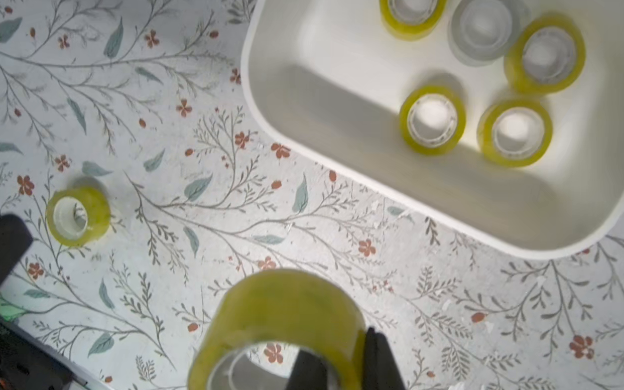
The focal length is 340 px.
[request] Would you say the surface at (x=262, y=241) lies more than 500 mm from where the camera is? Answer yes or no.
[reply] no
[request] From where this photo was taken, how far away is the surface at (x=442, y=78)?
[reply] Roughly 243 mm.
[request] Give an estimate of the distance between the surface at (x=9, y=90) and the surface at (x=77, y=246).
[reply] About 154 mm, straight-line.
[request] What's the depth of the surface at (x=77, y=246) in this frame?
[reply] It's roughly 331 mm from the lens.
[request] Guess how far the surface at (x=9, y=90) is from the lens.
[reply] Around 344 mm.
